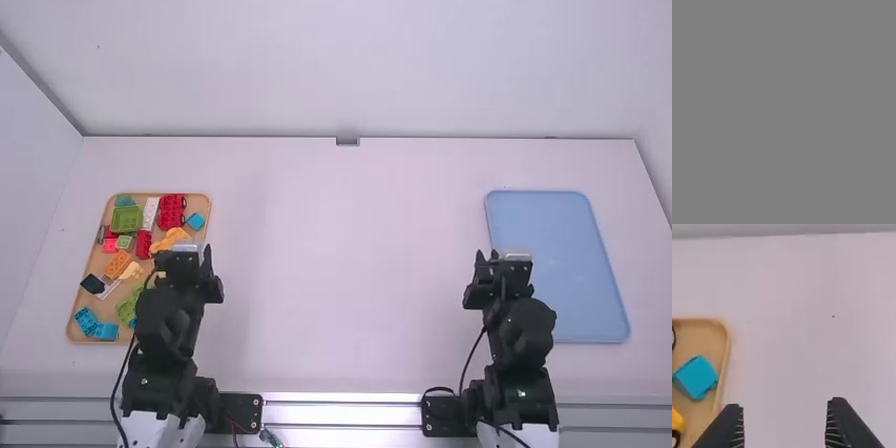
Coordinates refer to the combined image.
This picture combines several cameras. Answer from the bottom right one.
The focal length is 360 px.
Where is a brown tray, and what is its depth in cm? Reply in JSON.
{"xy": [703, 337], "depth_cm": 41.0}
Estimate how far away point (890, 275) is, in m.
0.475
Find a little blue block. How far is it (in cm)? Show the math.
Position in the image: (696, 377)
Edges: (682, 393), (711, 363)
Apparent span = √((711 - 682)² + (393 - 363)²) = 42 px
Actual span ≈ 3.8 cm
Depth = focal length × actual span / apparent span = 360 × 3.8 / 42 = 32.6 cm
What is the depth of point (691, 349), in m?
0.398
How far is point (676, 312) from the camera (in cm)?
45.0
